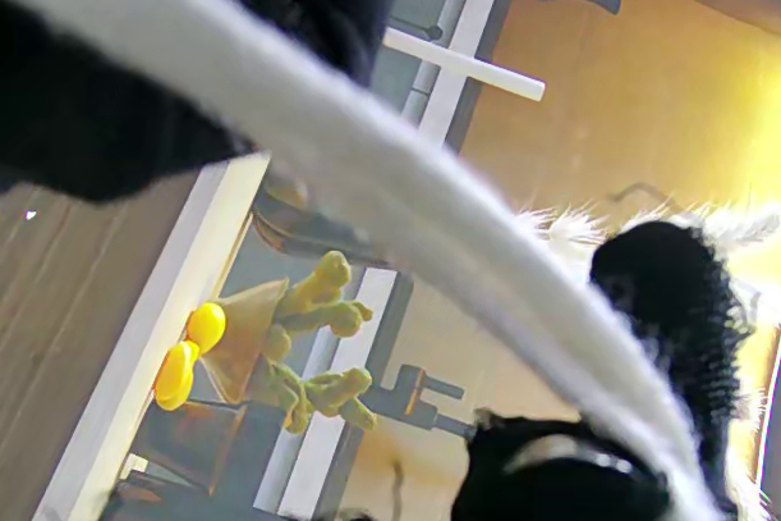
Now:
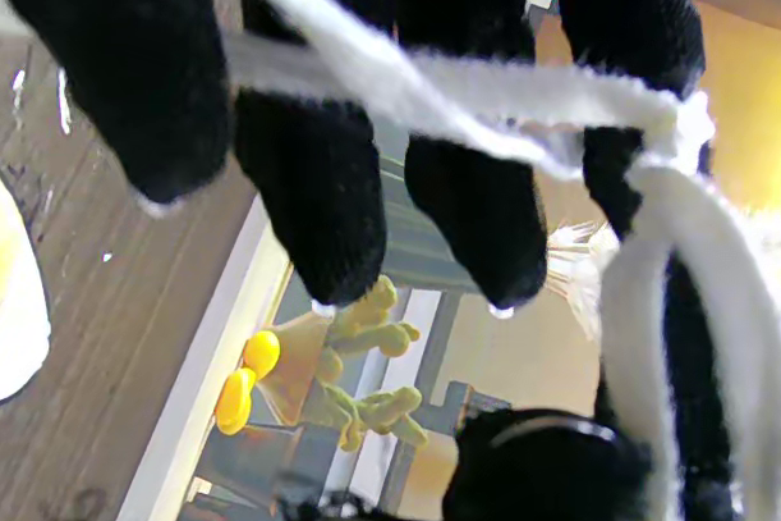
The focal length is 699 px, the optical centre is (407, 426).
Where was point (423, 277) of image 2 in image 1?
[378, 256]
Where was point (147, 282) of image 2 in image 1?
[79, 245]
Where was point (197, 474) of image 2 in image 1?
[132, 450]
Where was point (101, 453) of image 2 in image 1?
[25, 426]
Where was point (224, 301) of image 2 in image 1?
[167, 270]
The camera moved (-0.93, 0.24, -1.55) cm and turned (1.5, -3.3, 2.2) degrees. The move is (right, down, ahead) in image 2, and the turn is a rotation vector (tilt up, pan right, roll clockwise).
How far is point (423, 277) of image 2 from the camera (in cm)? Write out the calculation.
In image 1: (378, 256)
Lens distortion: small
Corrected for the turn = (378, 256) rotated by (-1.5, 3.3, -2.2) degrees = (412, 276)
Shift in x = 412 − 423 = -11 px
Pixels from centre = 412 − 407 = 5 px
Depth = (focal length × move right − pixels from centre × move ahead) / shift = (699 × (-0.93) − 5 × (-1.55)) / (-11) = (-650.07 − (-7.75)) / (-11) = -642.32 / (-11) = 58.4 cm
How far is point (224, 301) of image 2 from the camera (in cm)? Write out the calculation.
In image 1: (167, 270)
Lens distortion: small
Corrected for the turn = (167, 270) rotated by (-1.5, 3.3, -2.2) degrees = (207, 300)
Shift in x = 207 − 224 = -17 px
Pixels from centre = 207 − 407 = -200 px
Depth = (focal length × move right − pixels from centre × move ahead) / shift = (699 × (-0.93) − (-200) × (-1.55)) / (-17) = (-650.07 − 310) / (-17) = -960.07 / (-17) = 56.5 cm
